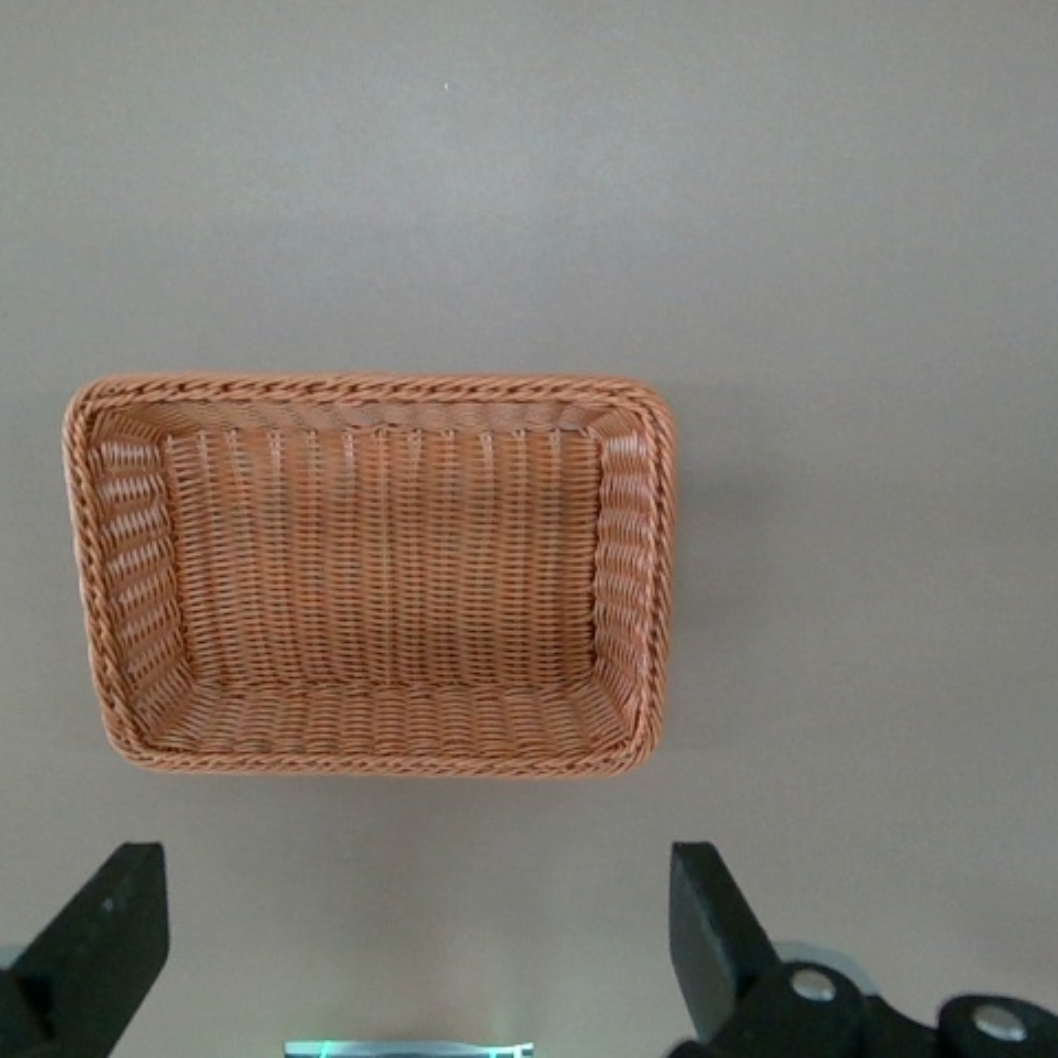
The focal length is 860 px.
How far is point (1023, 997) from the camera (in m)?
0.63
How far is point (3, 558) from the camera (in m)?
0.56
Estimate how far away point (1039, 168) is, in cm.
48.8
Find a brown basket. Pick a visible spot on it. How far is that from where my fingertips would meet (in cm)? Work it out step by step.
Where the fingertips would meet: at (420, 861), depth: about 16.4 cm
Brown basket: at (386, 574), depth: about 55.4 cm
Forward = object depth - fingertip depth = 55.4 - 16.4 = 39.0 cm
Right of the fingertips: about -4.6 cm
Down from the fingertips: about -3.9 cm
Total distance = sqrt(forward^2 + right^2 + down^2) = sqrt(39.0^2 + (-4.6)^2 + (-3.9)^2) = 39.5 cm
